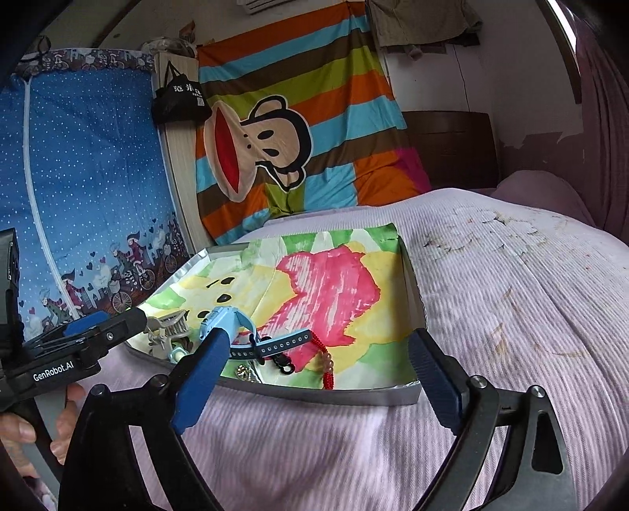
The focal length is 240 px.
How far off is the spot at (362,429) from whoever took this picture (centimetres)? 13.5
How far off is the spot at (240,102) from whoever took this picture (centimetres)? 125.6
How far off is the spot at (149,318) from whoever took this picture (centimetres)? 20.6
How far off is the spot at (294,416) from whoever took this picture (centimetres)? 15.4
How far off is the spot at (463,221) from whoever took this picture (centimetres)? 31.6
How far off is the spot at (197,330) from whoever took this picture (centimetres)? 26.6
